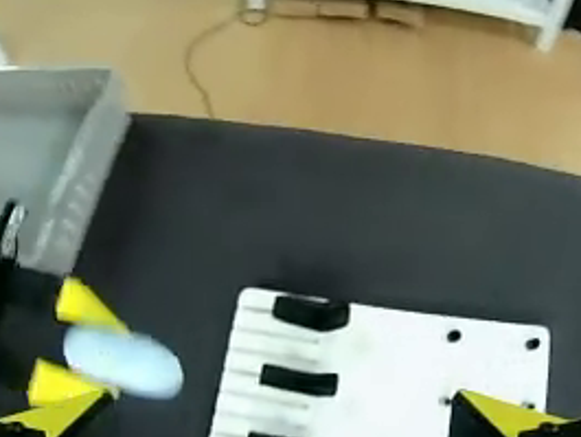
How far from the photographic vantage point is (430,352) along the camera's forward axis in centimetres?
38.6

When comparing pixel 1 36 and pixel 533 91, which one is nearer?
pixel 533 91

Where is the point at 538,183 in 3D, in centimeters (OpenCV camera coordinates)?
(27.2, -4.1, 45.9)

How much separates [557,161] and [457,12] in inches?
29.33

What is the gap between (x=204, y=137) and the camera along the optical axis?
51.8cm

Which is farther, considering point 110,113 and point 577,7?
point 577,7

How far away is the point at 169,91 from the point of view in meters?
1.57

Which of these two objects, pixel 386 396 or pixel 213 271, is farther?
pixel 213 271

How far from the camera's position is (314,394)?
0.36 m

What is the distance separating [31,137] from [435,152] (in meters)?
0.51

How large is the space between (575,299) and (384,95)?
1178 mm

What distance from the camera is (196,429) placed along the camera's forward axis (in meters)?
0.38

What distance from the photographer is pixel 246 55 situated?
1610 mm

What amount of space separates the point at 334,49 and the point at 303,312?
138.4 centimetres

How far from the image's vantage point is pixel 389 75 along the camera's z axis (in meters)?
1.51

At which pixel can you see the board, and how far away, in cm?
(384, 381), 38.0 cm

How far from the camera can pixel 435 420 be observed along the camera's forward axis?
0.36 metres

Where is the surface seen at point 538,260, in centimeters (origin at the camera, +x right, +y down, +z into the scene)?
(25.1, 4.1, 42.2)
